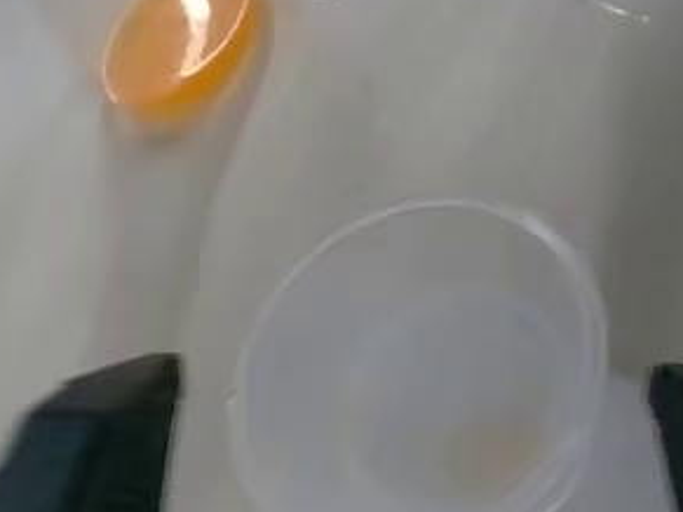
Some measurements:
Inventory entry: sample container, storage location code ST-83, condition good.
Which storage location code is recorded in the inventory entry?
ST-83

Depth reading at the spot at pixel x=170, y=81? Answer in centimeters. Reply in plain English.
The camera sees the spot at pixel x=170, y=81 at a depth of 46.6 centimetres.

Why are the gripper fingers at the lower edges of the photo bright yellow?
The gripper fingers are not bright yellow; they are dark, close to black.

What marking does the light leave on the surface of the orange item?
The light leaves a bright white streak of reflection on its glossy surface.

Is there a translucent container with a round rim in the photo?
Yes, there is.

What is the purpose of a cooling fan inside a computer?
A cooling fan moves air to carry heat away from the components and prevent overheating.

